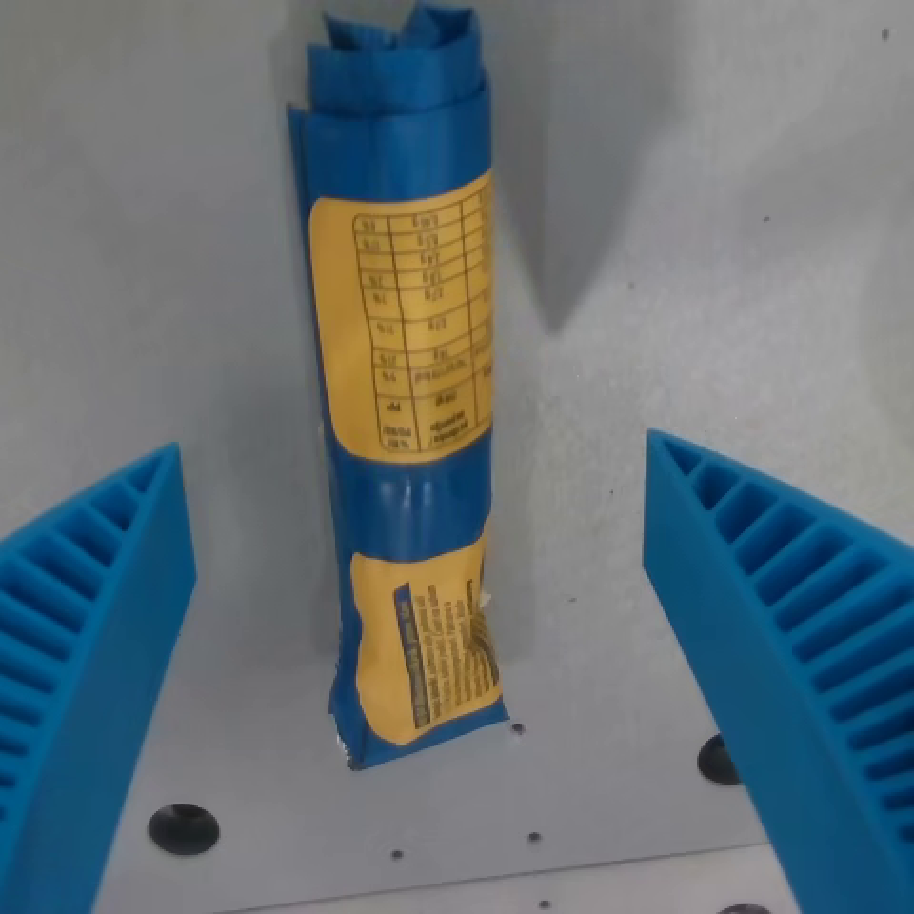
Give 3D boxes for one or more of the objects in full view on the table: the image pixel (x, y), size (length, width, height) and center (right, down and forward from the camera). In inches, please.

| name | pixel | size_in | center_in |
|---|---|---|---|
| rolled blue plastic package | [393, 145] | [5.9, 1.4, 1.3] | [-0.4, -0.2, 8.9] |

